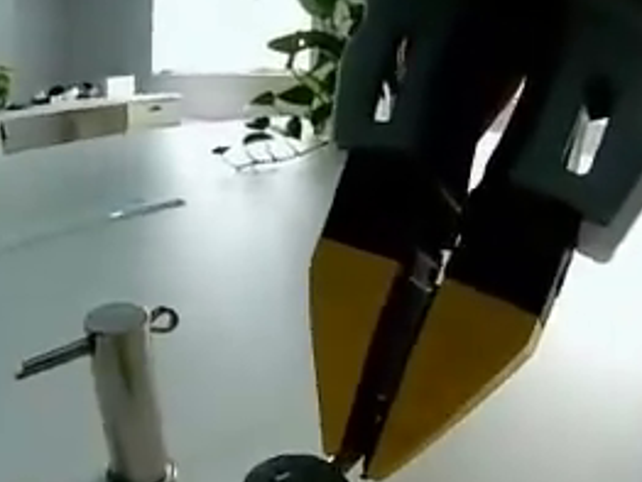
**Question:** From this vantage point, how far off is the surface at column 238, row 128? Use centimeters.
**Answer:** 116.4 cm from the camera.

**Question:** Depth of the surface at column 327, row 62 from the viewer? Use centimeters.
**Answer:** Close to 78.2 cm.

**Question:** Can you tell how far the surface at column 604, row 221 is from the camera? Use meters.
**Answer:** The depth is 0.089 m.

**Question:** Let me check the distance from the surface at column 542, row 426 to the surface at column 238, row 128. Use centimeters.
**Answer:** I get 105.4 cm.

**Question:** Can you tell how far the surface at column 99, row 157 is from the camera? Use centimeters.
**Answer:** I'd say 78.7 cm.

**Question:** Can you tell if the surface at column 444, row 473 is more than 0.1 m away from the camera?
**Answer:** yes

